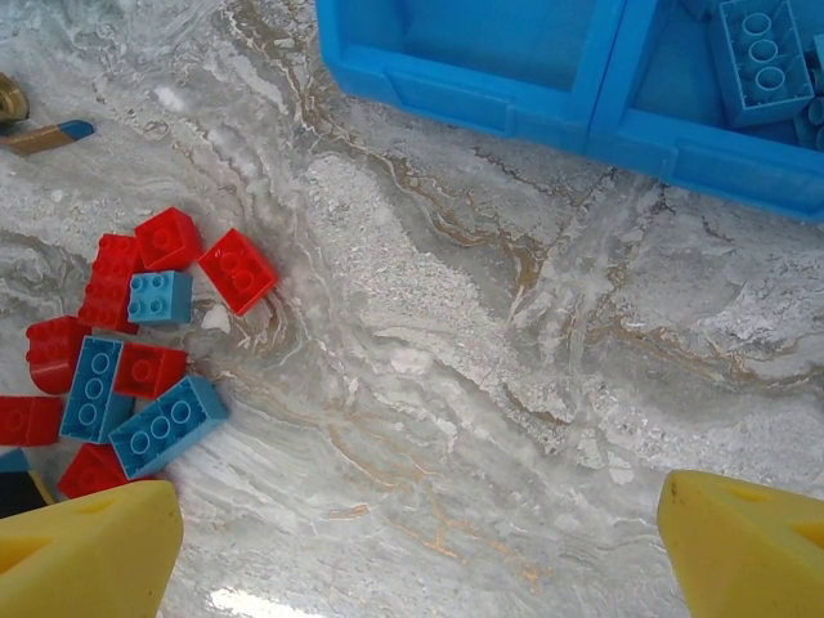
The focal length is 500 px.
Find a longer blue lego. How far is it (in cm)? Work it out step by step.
Location: (95, 411)
Edge pixels: (90, 442), (114, 341)
Span in pixels = sqrt((114 - 90)**2 + (442 - 341)**2) = 104 px
True span ~ 6.4 cm
Depth = focal length * true span / span in pixels = 500 * 6.4 / 104 = 30.8 cm
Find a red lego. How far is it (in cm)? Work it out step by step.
Location: (236, 267)
Edge pixels: (218, 287), (260, 251)
Span in pixels = sqrt((260 - 218)**2 + (287 - 251)**2) = 55 px
True span ~ 3.5 cm
Depth = focal length * true span / span in pixels = 500 * 3.5 / 55 = 31.8 cm
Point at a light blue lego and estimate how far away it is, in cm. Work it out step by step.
Location: (178, 419)
Edge pixels: (121, 462), (215, 392)
Span in pixels = sqrt((215 - 121)**2 + (462 - 392)**2) = 117 px
True span ~ 6.8 cm
Depth = focal length * true span / span in pixels = 500 * 6.8 / 117 = 29.1 cm
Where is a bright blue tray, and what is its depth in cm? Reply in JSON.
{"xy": [608, 80], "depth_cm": 22.0}
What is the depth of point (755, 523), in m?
0.07
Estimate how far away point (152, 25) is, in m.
0.39
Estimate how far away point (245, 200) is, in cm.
34.0
